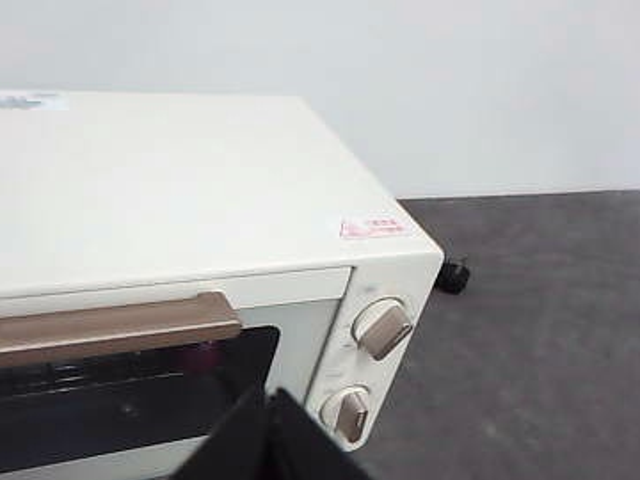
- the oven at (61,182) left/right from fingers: Left: 11.7 cm.
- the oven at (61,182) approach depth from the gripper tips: 33.2 cm.
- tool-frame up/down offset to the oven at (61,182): Down: 5.0 cm.
